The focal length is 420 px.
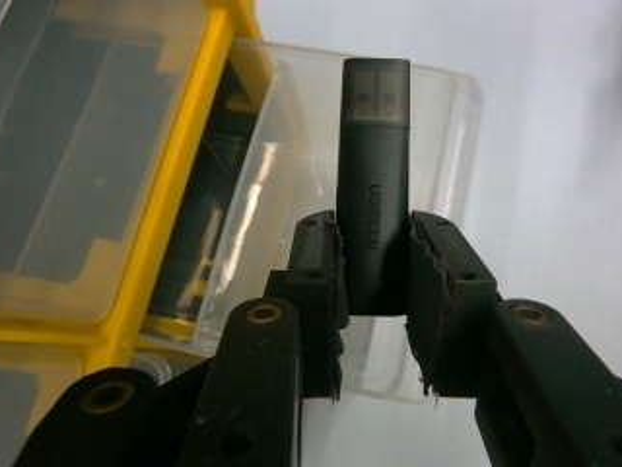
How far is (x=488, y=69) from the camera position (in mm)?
262

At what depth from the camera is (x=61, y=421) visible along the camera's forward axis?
5.4 centimetres

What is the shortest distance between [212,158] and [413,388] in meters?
0.179

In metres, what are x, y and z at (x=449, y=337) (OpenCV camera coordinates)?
(0.024, 0.018, 0.073)

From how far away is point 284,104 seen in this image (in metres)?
0.177

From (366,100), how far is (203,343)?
0.094 metres

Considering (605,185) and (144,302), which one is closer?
(144,302)

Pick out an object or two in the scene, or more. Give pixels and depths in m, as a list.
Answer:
- yellow-framed organiser (166,185): 0.139 m

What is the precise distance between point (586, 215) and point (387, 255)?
19.9cm

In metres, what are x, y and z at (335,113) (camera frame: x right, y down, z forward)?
(0.012, -0.056, 0.196)

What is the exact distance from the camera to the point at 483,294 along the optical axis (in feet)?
0.230

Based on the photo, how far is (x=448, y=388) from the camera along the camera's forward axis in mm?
76

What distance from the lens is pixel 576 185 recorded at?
234mm

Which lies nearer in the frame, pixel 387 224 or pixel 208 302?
pixel 387 224

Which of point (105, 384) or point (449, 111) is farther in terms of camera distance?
point (449, 111)

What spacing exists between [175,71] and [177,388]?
116mm

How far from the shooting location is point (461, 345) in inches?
2.87

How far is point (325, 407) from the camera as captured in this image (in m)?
0.222
